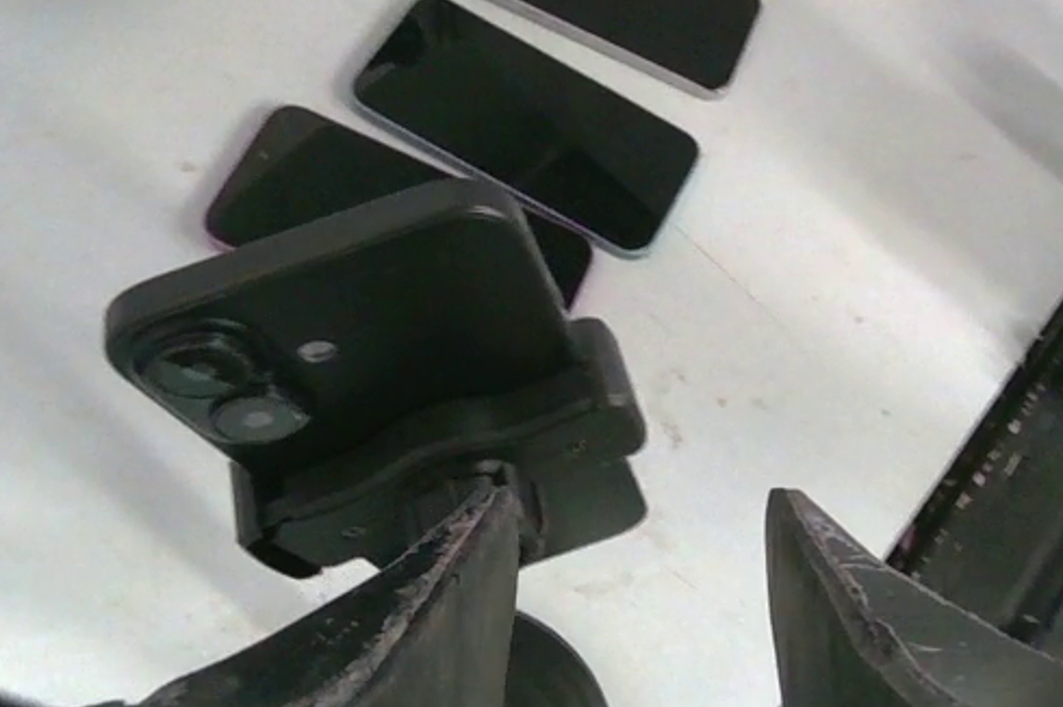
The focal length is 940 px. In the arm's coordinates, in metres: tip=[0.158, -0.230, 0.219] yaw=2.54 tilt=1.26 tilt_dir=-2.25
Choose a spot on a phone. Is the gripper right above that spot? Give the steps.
Phone: pixel (465, 87)
Where the gripper would land: (516, 644)
Offset right in the image ≈ -0.034 m
Offset up in the image ≈ 0.236 m
Image right, in the arm's axes = (cos(yaw), sin(yaw)) = (cos(2.54), sin(2.54)) = (-0.824, 0.566)
Image up, in the arm's axes = (-sin(yaw), cos(yaw)) = (-0.566, -0.824)
Move = offset right · image right + offset up · image up = -0.034 · (-0.824, 0.566) + 0.236 · (-0.566, -0.824) = (-0.106, -0.214) m
Target = tip + move = (0.158, -0.230) + (-0.106, -0.214) = (0.052, -0.444) m
Length of the move = √((-0.106)² + (-0.214)²) = 0.239 m
Lined up (within 0.02 m)? 0.239 ≥ 0.02, so no
